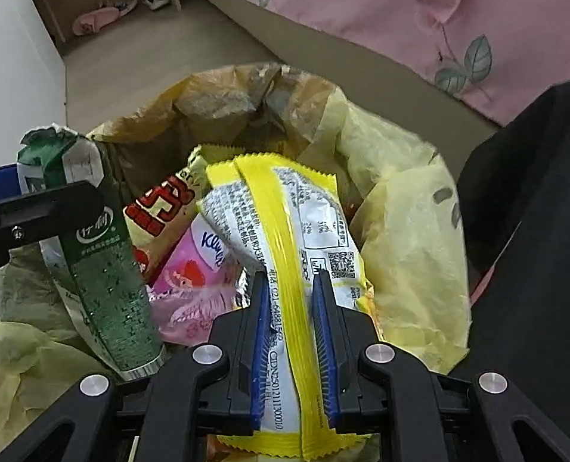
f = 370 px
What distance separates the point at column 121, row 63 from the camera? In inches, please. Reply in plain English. Estimated at 46.9 inches.
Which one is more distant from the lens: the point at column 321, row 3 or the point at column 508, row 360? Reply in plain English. I'd go with the point at column 321, row 3.
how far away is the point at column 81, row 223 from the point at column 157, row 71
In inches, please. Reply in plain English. That's roughly 46.5 inches.
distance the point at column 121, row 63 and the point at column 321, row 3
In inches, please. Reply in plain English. About 36.6 inches.
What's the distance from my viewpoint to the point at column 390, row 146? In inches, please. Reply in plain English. That's 6.1 inches.
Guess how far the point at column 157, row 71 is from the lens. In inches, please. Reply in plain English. 44.0 inches.
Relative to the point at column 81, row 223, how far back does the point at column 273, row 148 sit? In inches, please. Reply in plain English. It's 3.1 inches deeper.
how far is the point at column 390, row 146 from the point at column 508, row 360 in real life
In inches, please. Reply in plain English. The distance is about 4.0 inches.
